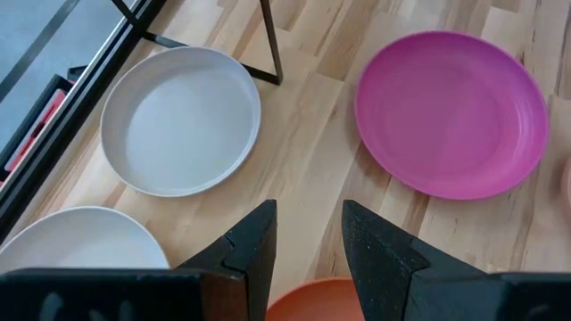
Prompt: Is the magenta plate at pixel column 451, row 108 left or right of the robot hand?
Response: right

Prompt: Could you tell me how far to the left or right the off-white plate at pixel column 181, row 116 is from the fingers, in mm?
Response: left by 139 mm

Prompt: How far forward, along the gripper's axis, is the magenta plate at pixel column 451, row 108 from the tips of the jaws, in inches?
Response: 9.2 in

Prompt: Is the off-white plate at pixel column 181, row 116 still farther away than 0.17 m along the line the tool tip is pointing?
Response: yes

